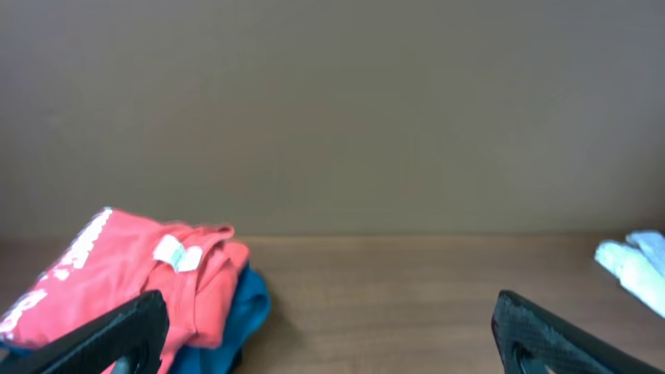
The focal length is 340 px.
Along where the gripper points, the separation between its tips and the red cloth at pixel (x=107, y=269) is 235 millimeters.
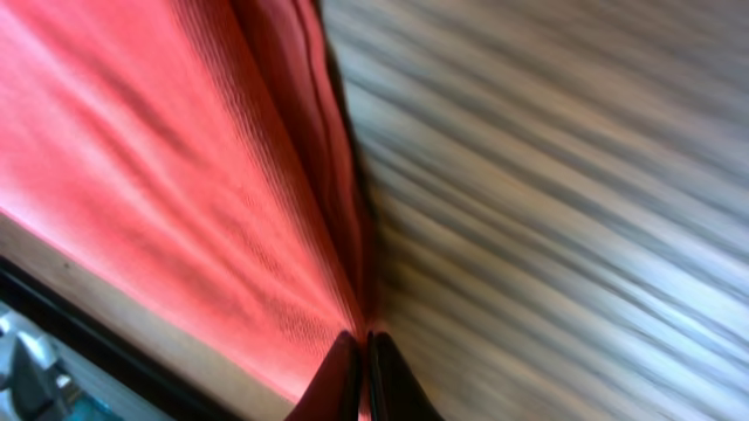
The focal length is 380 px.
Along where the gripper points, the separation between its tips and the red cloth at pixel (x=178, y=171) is 22 millimeters.
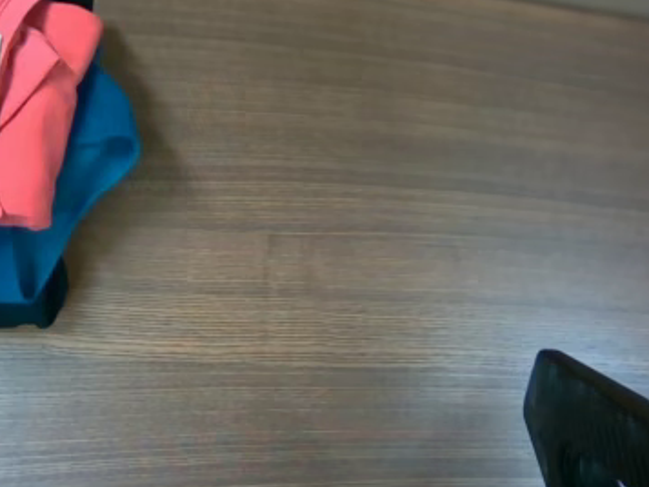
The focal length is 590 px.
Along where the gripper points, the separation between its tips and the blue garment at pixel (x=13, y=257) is 221 millimeters.
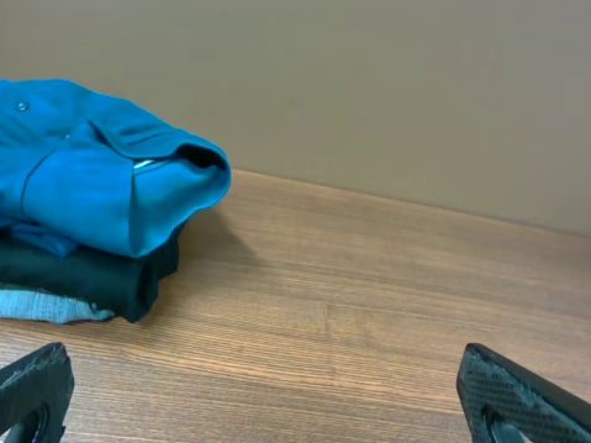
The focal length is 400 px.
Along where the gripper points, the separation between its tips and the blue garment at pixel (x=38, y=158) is 231 millimeters.
